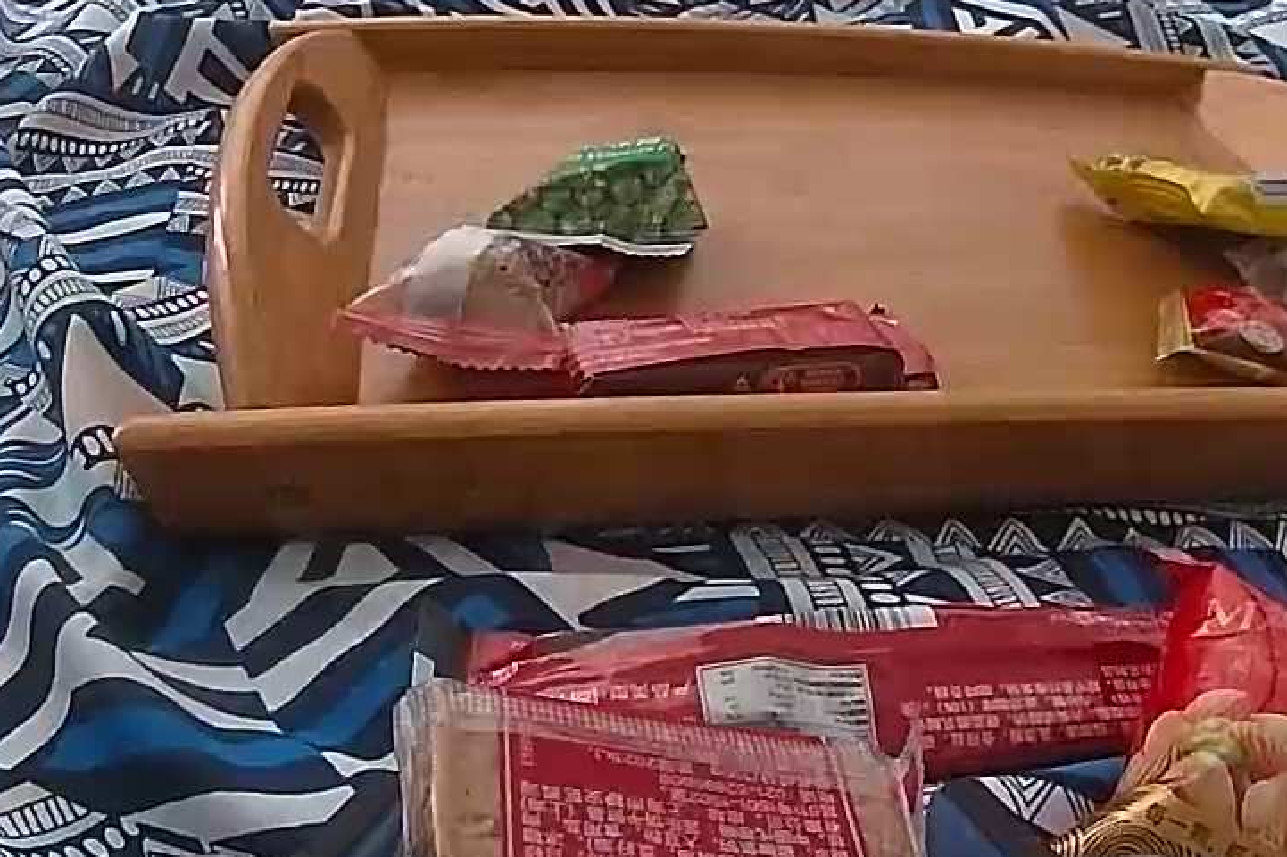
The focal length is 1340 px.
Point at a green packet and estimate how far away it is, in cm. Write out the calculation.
Location: (620, 197)
Edge pixels: (516, 196), (697, 196)
Size in the image = 697 - 516 = 181 px
Physical size ≈ 4.2 cm
Distance from the camera = focal length * physical size / size in the image = 1340 * 4.2 / 181 = 31.1 cm
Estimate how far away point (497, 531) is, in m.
0.245
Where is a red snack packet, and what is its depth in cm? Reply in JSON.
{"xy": [561, 818], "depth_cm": 14.2}
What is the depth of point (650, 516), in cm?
24.8
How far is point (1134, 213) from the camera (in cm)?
36.0
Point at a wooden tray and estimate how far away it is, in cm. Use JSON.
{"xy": [896, 174], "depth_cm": 38.0}
